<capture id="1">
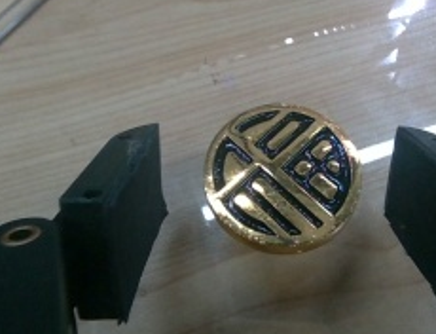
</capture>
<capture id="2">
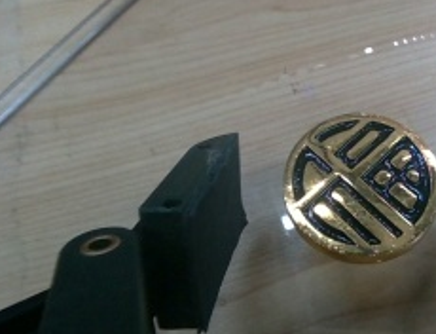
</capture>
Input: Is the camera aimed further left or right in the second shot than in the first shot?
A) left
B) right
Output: A
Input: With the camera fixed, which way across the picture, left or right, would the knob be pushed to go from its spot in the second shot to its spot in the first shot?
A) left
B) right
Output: A
